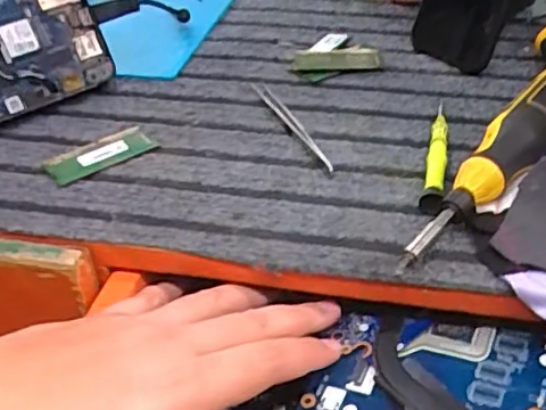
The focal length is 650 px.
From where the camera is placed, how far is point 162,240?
1.214 feet

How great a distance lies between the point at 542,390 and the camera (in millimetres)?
305

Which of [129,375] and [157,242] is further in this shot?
[157,242]

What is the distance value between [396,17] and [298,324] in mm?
369

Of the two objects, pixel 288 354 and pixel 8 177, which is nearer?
pixel 288 354

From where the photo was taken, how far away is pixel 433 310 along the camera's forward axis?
1.128 ft

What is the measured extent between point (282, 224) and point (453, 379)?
0.408ft

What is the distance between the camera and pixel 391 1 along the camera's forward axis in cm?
64.0

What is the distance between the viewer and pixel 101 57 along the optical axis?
0.520 meters

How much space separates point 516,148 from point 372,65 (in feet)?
0.583

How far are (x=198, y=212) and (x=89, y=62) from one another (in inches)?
7.81

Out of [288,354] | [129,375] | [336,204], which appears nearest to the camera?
[129,375]

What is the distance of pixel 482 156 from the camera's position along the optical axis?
358 mm

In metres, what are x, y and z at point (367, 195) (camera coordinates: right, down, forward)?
(0.057, -0.006, 0.386)

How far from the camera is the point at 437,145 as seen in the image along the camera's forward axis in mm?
410

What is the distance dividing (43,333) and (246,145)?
18.9cm

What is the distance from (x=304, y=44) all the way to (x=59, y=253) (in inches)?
11.69

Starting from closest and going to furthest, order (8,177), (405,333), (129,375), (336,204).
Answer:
(129,375) < (405,333) < (336,204) < (8,177)

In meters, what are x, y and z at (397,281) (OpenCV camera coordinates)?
(0.063, 0.039, 0.329)

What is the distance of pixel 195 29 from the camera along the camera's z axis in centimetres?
60.2

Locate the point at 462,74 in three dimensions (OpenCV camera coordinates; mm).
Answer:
(149, -103, 506)

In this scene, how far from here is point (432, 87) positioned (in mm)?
493
